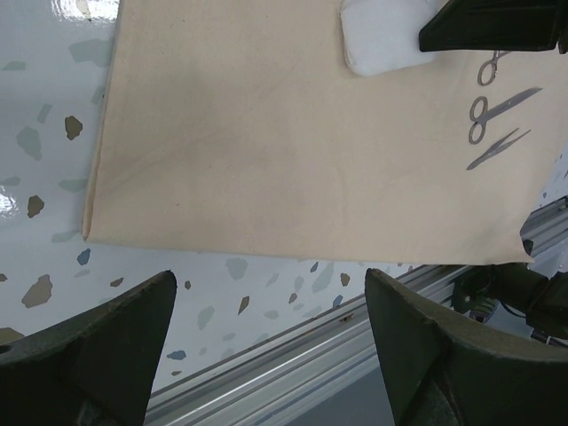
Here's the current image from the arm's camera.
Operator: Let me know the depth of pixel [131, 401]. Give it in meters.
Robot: 0.104 meters
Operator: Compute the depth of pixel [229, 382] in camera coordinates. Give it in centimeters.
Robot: 31.7 centimeters
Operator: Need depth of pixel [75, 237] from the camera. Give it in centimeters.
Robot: 20.6 centimeters
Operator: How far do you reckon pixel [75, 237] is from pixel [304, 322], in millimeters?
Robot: 222 millimeters
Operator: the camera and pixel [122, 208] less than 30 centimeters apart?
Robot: Yep
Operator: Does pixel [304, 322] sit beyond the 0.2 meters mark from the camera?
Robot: Yep
